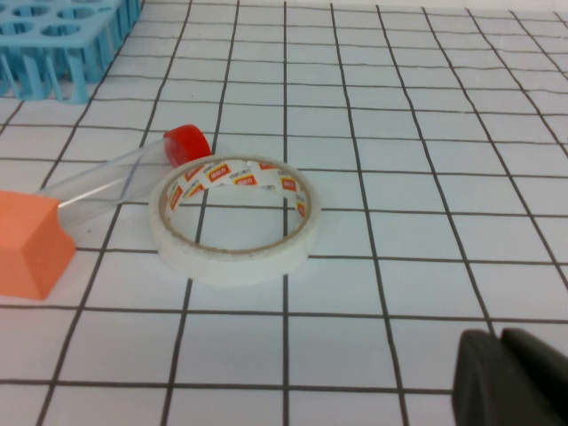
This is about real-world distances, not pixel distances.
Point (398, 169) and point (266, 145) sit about 8.9 centimeters from each other.
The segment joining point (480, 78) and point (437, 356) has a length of 29.1 centimeters.
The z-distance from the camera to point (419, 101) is 41.6 centimeters.
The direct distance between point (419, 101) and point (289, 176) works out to 15.9 centimeters.
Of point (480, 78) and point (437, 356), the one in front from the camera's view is point (437, 356).
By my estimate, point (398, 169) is 34.7 centimeters from the camera.
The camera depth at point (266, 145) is 36.5 centimeters.
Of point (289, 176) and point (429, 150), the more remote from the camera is point (429, 150).
